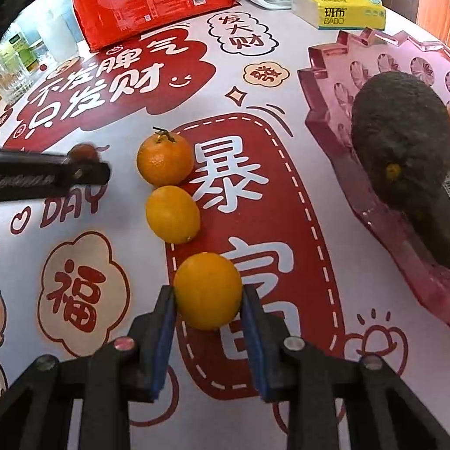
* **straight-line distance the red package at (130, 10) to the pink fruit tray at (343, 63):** 39.2 centimeters
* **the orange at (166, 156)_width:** 3.9 centimeters
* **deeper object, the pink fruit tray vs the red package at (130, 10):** the red package
